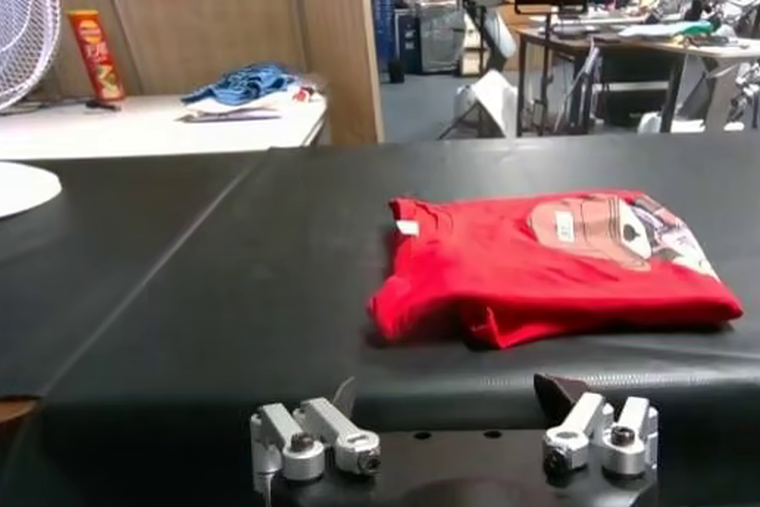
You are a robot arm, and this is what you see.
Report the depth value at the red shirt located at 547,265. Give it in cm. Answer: Looks like 37.8 cm.
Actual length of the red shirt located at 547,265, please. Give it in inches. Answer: close to 10.1 in
